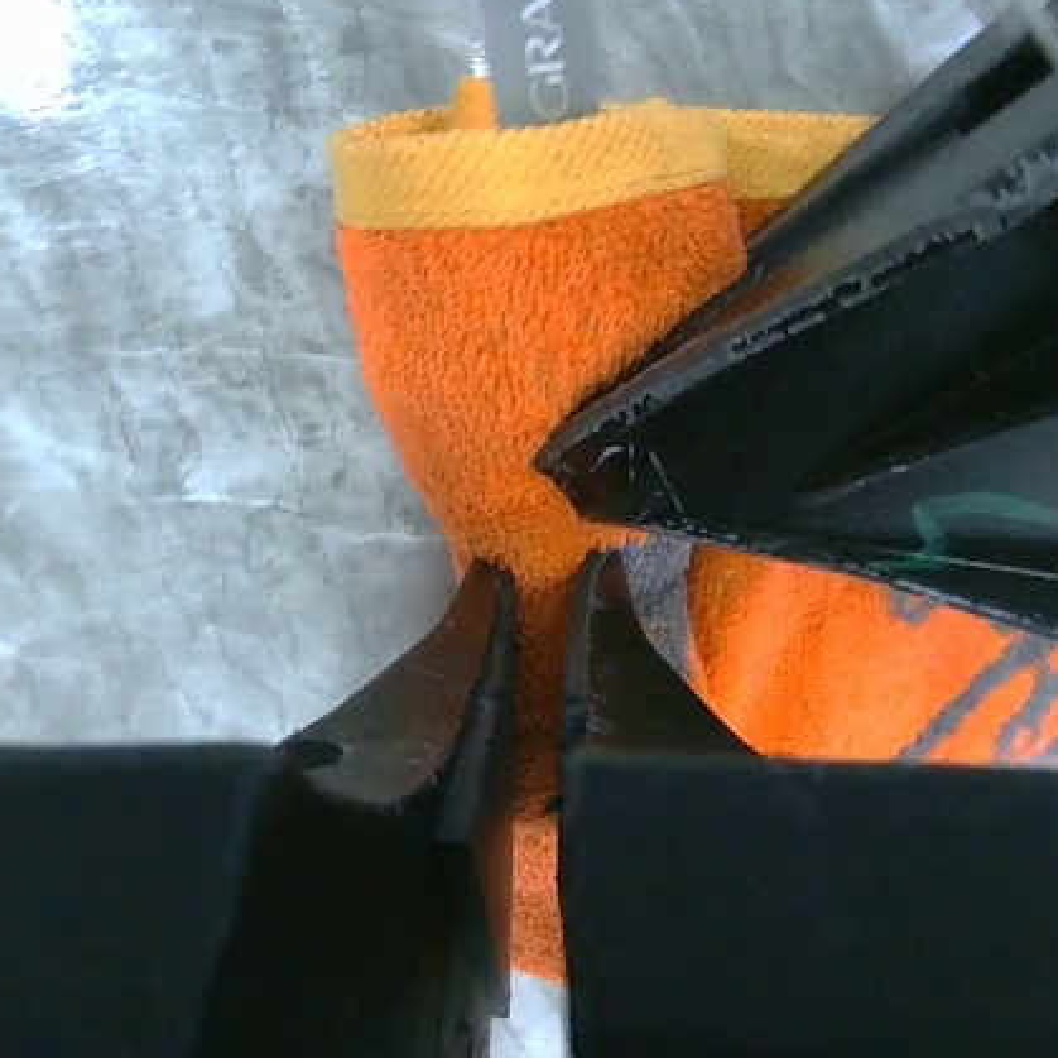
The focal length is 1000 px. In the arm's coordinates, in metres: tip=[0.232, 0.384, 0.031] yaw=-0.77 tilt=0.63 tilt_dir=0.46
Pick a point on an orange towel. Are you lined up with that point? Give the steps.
Orange towel: at (518, 261)
Going straight down, the gripper lands at: (526, 523)
Offset right in the image: about -0.006 m
Offset up in the image: about 0.047 m
Image right, in the arm's axes = (cos(yaw), sin(yaw)) = (cos(-0.77), sin(-0.77)) = (0.718, -0.696)
Image up, in the arm's axes = (-sin(yaw), cos(yaw)) = (0.696, 0.718)
Move = offset right * image right + offset up * image up = -0.006 * (0.718, -0.696) + 0.047 * (0.696, 0.718) = (0.028, 0.038) m
Goal = tip + move = (0.232, 0.384) + (0.028, 0.038) = (0.260, 0.422) m
Distance to move = sqrt(0.028^2 + 0.038^2) = 0.047 m
Lined up (within 0.02 m)? 0.047 >= 0.02, so no
